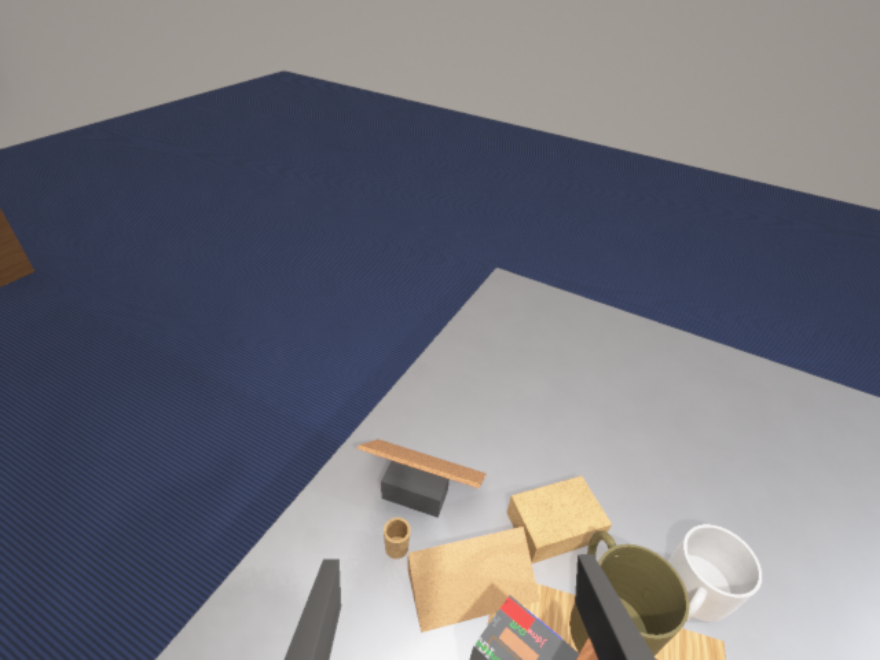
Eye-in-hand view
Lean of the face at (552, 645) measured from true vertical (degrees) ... 90 deg
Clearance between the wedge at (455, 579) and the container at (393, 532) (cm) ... 1.5 cm
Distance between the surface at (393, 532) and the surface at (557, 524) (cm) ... 20.2 cm
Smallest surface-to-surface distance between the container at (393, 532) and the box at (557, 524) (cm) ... 13.6 cm
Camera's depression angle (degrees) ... 40 deg
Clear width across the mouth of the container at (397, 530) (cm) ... 2.6 cm
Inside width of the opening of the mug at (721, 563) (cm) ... 7.6 cm
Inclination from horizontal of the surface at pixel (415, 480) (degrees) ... 0 deg
